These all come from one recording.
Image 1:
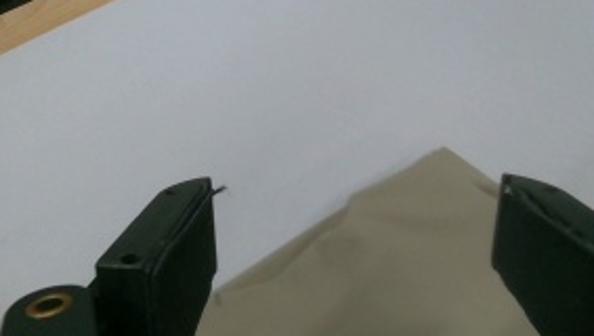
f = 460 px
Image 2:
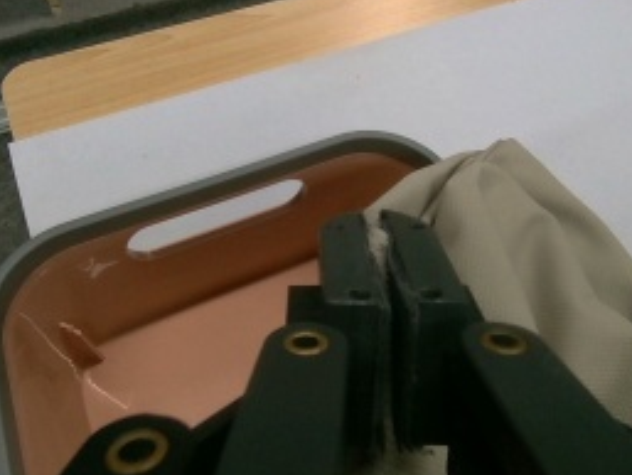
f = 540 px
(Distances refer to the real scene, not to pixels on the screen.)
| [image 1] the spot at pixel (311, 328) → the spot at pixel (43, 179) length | 17.1 cm. |
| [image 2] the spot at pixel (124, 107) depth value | 38.2 cm. |
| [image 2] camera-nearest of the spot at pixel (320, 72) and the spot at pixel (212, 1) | The spot at pixel (320, 72). |
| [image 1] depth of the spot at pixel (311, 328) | 18.8 cm. |
